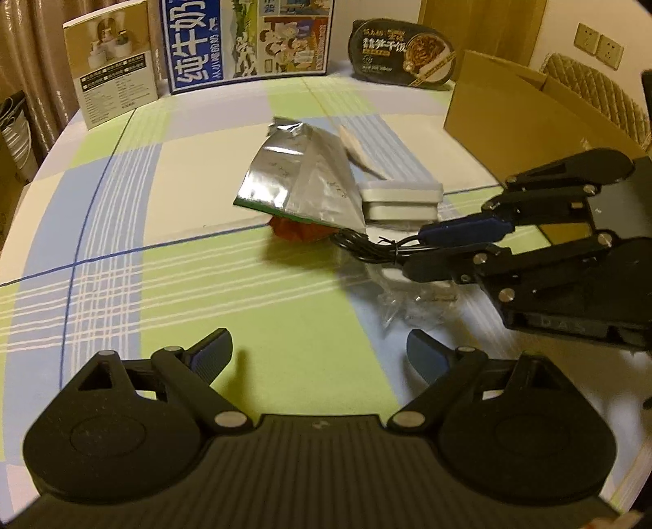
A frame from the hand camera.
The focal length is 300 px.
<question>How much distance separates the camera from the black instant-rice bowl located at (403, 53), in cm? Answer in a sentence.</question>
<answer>The distance from the camera to the black instant-rice bowl located at (403, 53) is 44.2 cm.</answer>
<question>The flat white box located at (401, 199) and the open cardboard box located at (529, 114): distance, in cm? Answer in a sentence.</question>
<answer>In the real scene, the flat white box located at (401, 199) and the open cardboard box located at (529, 114) are separated by 19.7 cm, point to point.</answer>
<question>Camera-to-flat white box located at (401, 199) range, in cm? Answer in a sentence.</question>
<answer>Along the camera's viewing axis, the flat white box located at (401, 199) is 21.0 cm out.</answer>
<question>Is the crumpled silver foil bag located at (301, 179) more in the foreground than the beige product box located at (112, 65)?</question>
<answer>yes</answer>
